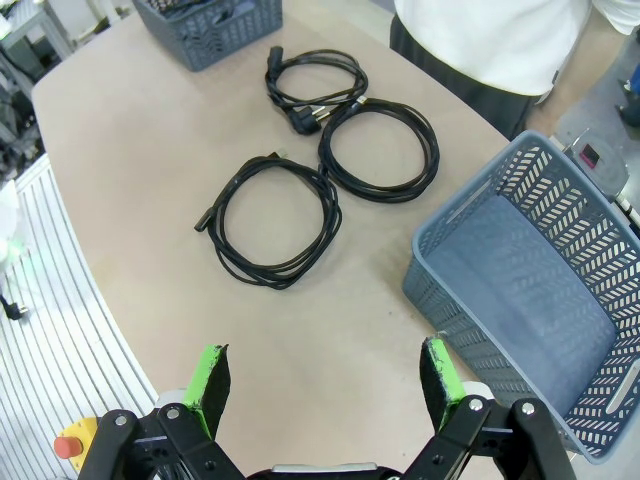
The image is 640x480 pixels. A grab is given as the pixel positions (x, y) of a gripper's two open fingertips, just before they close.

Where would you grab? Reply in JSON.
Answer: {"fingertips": [[308, 237], [336, 254]]}

